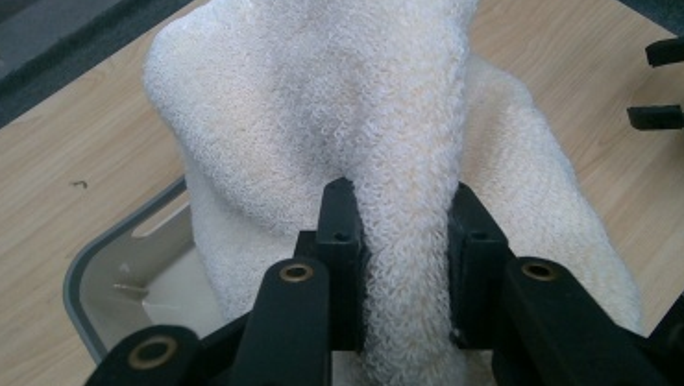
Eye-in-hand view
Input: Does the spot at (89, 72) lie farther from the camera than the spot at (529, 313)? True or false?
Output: true
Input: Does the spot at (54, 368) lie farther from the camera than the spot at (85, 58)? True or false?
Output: false
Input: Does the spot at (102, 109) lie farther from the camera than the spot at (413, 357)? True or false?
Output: true
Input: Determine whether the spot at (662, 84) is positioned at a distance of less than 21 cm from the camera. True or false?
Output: false
